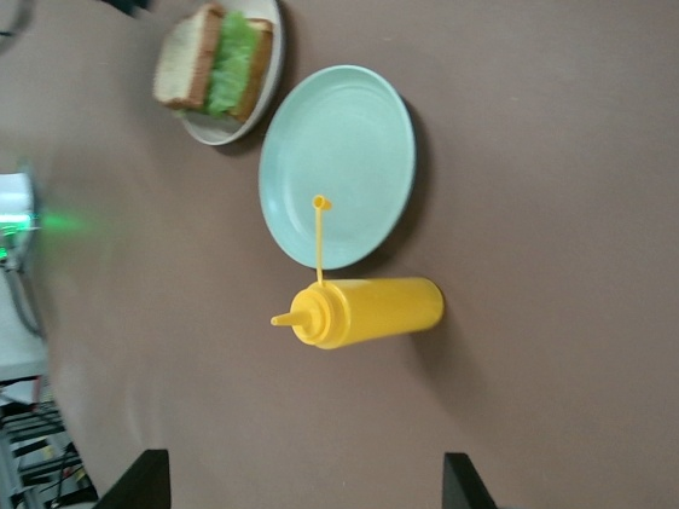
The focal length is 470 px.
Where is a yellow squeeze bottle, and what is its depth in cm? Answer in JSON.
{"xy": [334, 313], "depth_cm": 29.5}
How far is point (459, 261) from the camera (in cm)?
40.2
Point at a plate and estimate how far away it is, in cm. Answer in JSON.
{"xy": [340, 142], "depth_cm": 47.7}
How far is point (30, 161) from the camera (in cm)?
106.3
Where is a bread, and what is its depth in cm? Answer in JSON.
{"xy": [186, 59], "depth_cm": 54.4}
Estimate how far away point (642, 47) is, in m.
0.313
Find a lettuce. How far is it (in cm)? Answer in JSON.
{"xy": [230, 79], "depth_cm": 53.4}
